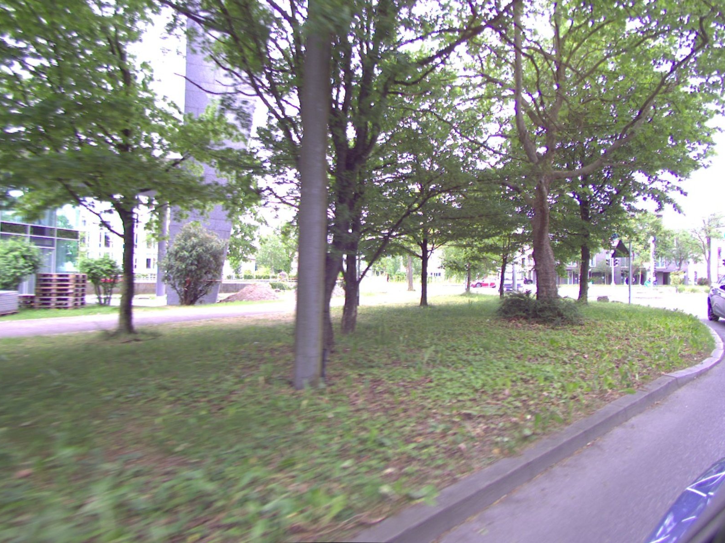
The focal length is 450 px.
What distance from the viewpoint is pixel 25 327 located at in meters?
10.4

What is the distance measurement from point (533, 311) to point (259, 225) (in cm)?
2486

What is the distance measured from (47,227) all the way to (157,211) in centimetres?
1564

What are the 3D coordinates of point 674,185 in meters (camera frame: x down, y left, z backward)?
(-2.62, -9.88, -14.80)

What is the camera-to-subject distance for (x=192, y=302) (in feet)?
61.5

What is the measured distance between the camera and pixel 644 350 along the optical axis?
8.08 m

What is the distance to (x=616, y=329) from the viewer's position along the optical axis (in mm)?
10489

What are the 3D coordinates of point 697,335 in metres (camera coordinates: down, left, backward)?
(1.22, -6.70, -9.40)

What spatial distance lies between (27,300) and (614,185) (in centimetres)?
2145

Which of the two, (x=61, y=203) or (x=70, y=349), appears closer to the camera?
(x=70, y=349)

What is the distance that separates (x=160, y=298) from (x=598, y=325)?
76.4 ft

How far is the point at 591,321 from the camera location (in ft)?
37.3

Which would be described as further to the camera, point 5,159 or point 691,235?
point 691,235

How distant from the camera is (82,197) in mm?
7973

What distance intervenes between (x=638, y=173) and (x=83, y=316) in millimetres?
19381

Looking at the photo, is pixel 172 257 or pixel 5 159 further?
pixel 172 257

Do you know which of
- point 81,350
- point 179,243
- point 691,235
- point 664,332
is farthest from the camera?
point 691,235

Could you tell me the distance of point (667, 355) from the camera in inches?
275

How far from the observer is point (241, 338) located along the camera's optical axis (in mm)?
8579

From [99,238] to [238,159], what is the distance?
276ft

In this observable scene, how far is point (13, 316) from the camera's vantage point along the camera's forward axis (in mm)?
11957

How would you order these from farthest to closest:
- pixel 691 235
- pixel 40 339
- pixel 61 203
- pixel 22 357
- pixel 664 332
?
pixel 691 235, pixel 664 332, pixel 40 339, pixel 61 203, pixel 22 357

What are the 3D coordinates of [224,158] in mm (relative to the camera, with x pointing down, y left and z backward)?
(-1589, 2017, -6445)
